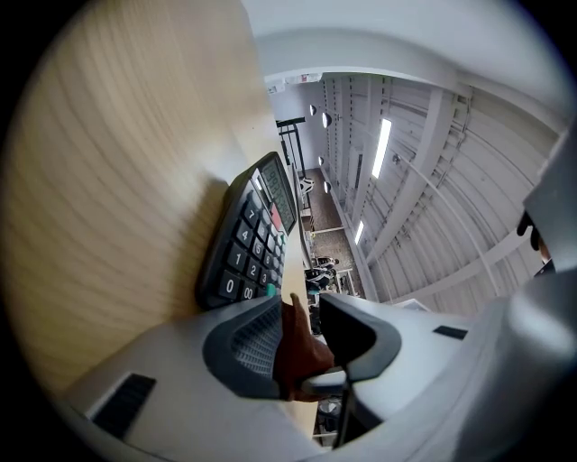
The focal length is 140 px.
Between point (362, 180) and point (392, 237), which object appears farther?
point (362, 180)

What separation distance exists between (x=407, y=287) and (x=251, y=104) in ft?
13.612

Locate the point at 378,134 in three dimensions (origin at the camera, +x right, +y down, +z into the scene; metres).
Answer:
(1.929, -2.241, 2.661)

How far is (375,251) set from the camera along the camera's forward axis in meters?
3.747

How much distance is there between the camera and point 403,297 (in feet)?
8.196

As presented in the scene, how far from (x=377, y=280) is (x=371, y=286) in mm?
299

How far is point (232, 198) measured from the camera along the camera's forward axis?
0.095 m

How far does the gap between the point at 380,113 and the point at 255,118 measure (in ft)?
12.428

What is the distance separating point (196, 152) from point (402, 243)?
382.8 centimetres

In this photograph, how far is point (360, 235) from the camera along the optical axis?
14.711ft

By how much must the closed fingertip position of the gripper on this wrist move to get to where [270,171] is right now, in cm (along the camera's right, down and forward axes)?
(-3.5, -10.6, 1.4)

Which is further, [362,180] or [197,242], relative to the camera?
[362,180]

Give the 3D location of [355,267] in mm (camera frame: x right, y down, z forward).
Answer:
(1922, 1396, 4311)

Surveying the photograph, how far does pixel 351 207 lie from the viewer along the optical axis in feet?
15.938

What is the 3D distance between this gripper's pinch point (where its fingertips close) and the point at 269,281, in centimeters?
3.7

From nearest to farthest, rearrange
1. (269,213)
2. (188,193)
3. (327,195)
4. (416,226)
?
(188,193) → (269,213) → (416,226) → (327,195)

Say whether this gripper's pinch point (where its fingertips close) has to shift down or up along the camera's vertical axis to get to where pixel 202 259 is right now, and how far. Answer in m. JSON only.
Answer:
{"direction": "up", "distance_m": 0.034}

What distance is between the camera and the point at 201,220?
0.243 feet

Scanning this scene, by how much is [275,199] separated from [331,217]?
480.5cm

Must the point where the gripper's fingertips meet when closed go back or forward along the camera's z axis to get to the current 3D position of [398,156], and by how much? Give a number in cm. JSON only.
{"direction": "forward", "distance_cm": 170.3}

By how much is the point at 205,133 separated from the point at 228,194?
2.13 inches

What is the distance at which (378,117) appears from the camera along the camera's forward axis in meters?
2.415

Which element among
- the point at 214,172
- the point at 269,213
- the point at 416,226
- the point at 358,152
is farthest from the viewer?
the point at 358,152

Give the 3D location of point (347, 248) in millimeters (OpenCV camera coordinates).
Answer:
(1683, 767, 4526)

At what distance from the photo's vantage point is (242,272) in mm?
98

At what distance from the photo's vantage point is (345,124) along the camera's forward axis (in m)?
3.823

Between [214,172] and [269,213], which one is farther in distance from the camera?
[269,213]
